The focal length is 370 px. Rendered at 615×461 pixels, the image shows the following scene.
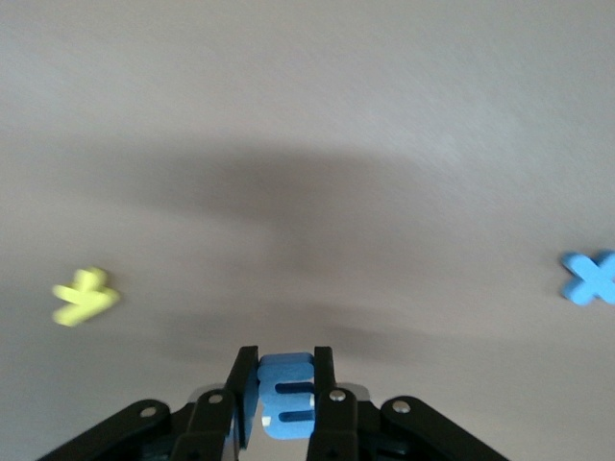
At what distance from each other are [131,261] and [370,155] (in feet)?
0.456

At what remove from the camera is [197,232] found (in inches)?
7.65

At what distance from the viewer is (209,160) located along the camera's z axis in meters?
0.186

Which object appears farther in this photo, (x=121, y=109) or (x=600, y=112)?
(x=121, y=109)

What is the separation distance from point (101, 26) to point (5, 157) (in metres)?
0.089

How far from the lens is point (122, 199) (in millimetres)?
195

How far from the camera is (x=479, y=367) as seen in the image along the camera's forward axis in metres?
0.193

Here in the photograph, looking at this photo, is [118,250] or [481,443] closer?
[481,443]

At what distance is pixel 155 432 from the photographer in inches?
4.08

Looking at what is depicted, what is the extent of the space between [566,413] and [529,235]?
99 mm

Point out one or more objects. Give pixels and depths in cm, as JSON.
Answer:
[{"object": "yellow letter", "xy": [86, 296], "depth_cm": 20.1}]

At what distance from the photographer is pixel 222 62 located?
17.5 centimetres

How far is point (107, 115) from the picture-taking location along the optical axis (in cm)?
18.7

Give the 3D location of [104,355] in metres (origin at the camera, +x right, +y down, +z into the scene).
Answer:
(-0.120, 0.073, 0.216)

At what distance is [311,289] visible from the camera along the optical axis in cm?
19.4

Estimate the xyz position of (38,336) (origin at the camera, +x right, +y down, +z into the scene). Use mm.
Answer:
(-161, 62, 218)

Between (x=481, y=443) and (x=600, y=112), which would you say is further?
(x=600, y=112)

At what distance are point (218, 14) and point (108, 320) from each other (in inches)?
6.80
